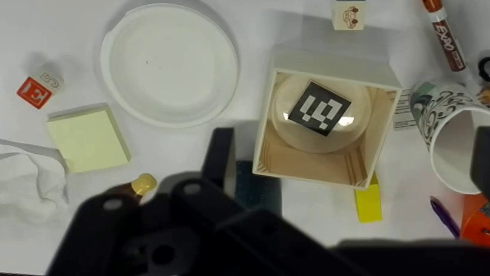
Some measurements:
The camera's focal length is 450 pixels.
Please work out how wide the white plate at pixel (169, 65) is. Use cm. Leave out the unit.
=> 15.4
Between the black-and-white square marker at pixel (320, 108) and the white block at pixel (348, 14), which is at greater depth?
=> black-and-white square marker
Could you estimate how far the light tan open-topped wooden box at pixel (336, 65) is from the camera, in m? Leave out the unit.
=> 0.470
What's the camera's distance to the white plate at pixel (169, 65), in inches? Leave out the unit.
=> 19.9
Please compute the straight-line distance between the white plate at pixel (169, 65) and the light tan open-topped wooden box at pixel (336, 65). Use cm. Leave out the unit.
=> 18.8
